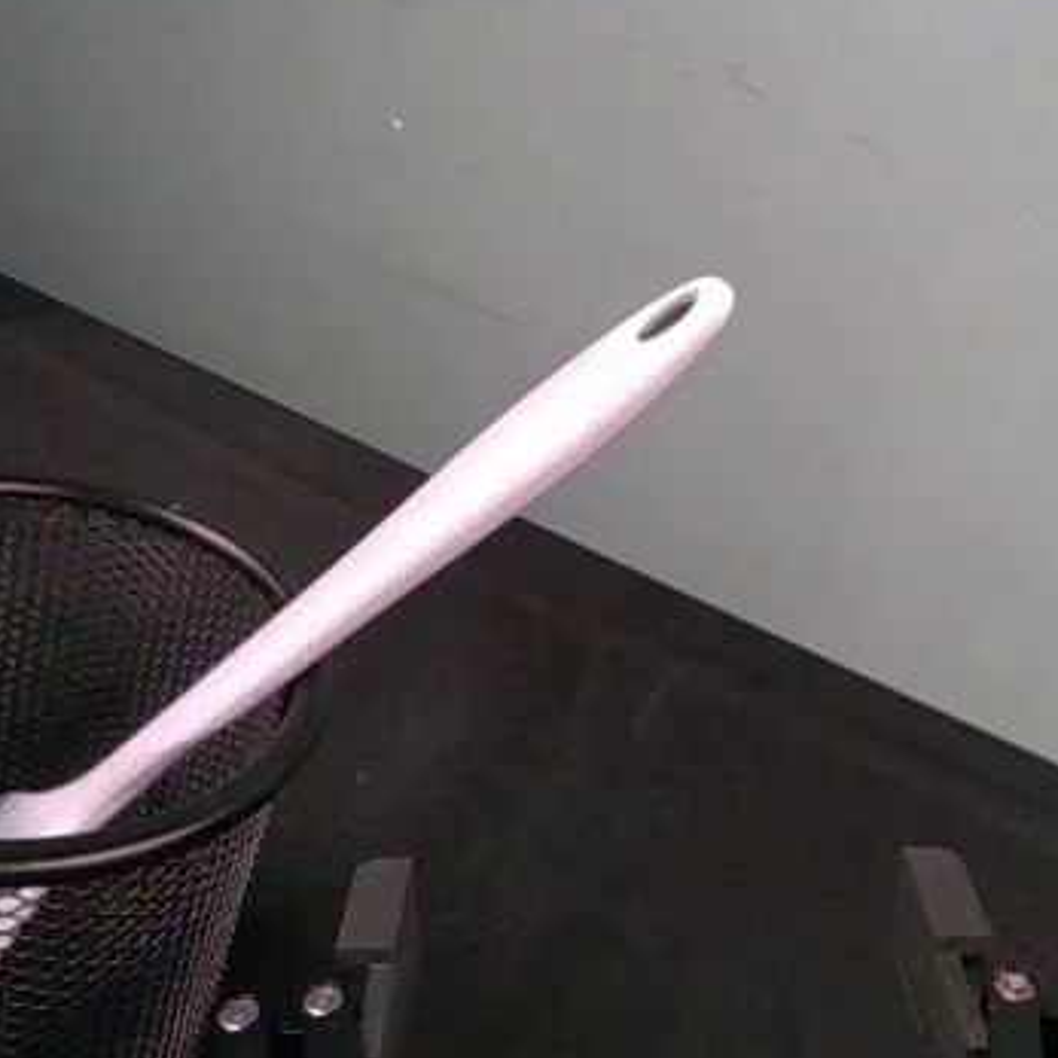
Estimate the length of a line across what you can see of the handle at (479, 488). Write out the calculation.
Real span ≈ 13.6 cm
Edges: (60, 824), (729, 289)
Apparent span = √((729 − 60)² + (824 − 289)²) = 857 px
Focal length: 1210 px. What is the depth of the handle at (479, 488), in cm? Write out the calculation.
Depth = focal length × real span / apparent span = 1210 × 13.6 / 857 = 19.2 cm
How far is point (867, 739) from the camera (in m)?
0.395
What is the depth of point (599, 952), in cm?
29.5
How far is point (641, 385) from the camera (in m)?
0.177
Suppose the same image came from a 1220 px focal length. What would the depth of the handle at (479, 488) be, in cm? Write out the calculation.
Depth = focal length × real span / apparent span = 1220 × 13.6 / 857 = 19.4 cm
